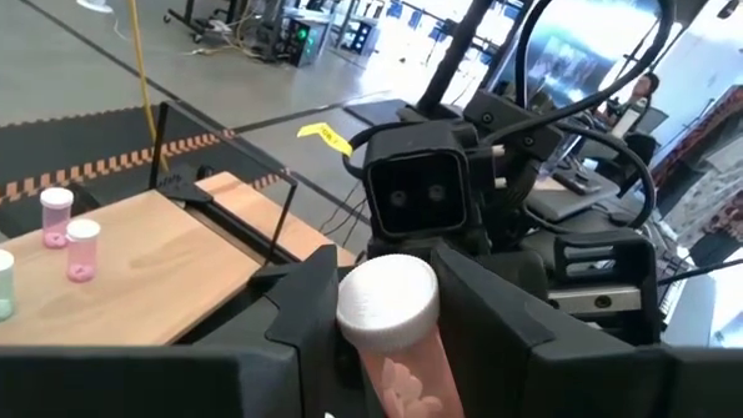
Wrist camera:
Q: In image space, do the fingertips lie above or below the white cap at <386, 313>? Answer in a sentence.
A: In the image, the fingertips are above the white cap at <386, 313>.
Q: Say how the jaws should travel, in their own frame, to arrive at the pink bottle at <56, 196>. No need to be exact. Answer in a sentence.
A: It's 0.30 meters left, 0.08 meters down and 0.27 meters forward in the gripper's frame.
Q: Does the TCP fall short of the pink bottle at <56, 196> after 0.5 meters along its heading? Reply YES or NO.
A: NO
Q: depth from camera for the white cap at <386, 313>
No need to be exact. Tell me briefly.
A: Roughly 0.09 meters from the viewpoint.
